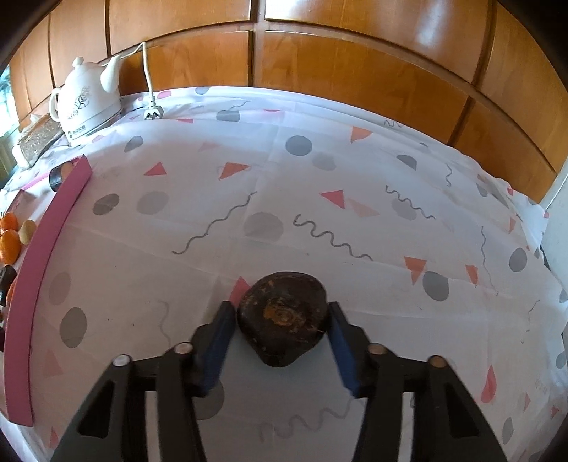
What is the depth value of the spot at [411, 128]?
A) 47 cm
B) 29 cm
B
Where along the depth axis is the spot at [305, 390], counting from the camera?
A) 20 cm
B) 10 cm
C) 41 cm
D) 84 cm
B
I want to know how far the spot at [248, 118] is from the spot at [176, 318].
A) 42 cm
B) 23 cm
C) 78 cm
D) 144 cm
B
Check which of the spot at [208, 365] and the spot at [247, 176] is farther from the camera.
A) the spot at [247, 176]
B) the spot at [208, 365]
A
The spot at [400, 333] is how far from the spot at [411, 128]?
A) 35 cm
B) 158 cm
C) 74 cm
A
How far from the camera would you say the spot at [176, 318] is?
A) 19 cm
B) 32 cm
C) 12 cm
C
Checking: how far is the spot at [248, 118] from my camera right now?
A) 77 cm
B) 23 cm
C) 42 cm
B
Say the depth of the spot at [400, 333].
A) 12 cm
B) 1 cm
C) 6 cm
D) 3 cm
A
